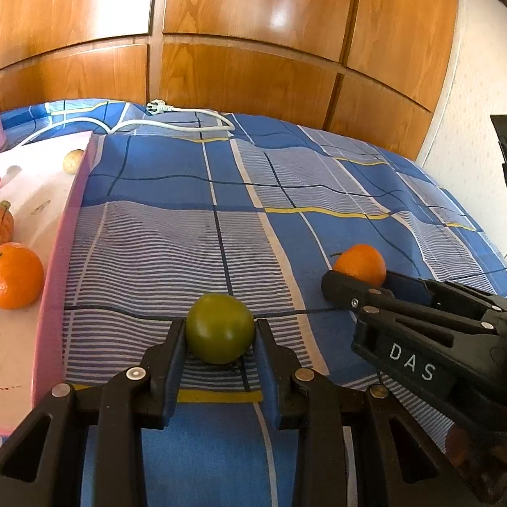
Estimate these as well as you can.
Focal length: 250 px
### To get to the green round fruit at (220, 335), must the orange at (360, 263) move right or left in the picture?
Left

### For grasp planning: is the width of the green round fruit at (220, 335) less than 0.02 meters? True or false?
False

